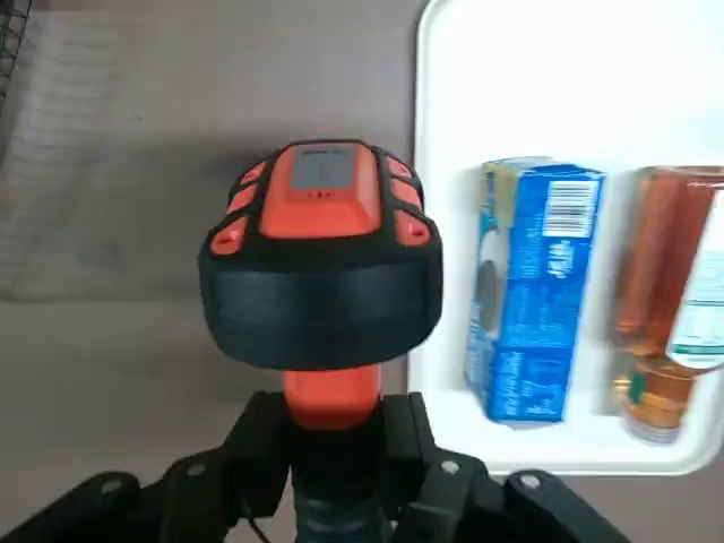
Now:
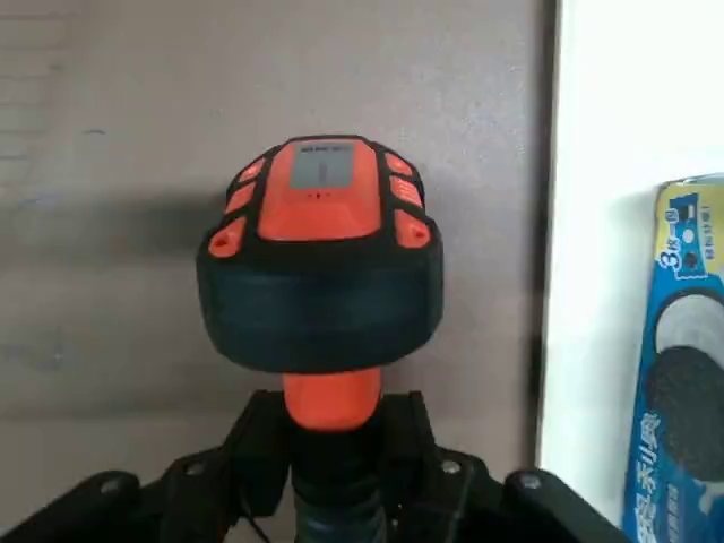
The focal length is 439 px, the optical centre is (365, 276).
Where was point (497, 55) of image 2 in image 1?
[385, 79]
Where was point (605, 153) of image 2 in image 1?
[451, 142]
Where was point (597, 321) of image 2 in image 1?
[448, 246]
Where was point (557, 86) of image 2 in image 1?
[420, 101]
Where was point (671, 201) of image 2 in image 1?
[487, 174]
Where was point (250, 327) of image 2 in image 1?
on the gripper
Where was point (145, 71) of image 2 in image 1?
[168, 81]
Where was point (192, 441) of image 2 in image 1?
[200, 315]
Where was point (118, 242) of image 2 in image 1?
[152, 188]
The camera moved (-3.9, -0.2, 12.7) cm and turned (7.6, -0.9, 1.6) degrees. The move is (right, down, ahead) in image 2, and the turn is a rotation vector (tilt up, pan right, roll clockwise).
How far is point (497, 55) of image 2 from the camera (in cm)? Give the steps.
Match in image 1: (385, 79)
Lens distortion: small
With the camera's turn undone = (385, 79) rotated by (-7.6, 0.9, -1.6) degrees = (386, 145)
Shift in x = 386 - 497 = -111 px
Pixels from centre = 386 - 365 = 21 px
Depth = (focal length * move right - pixels from centre * move ahead) / shift = (439 * (-3.9) - 21 * 12.7) / (-111) = (-1712.1 - 266.7) / (-111) = -1978.8 / (-111) = 17.8 cm
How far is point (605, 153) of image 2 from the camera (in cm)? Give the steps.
Match in image 1: (451, 142)
Lens distortion: small
With the camera's turn undone = (451, 142) rotated by (-7.6, 0.9, -1.6) degrees = (453, 201)
Shift in x = 453 - 605 = -152 px
Pixels from centre = 453 - 365 = 88 px
Depth = (focal length * move right - pixels from centre * move ahead) / shift = (439 * (-3.9) - 88 * 12.7) / (-152) = (-1712.1 - 1117.6) / (-152) = -2829.7 / (-152) = 18.6 cm
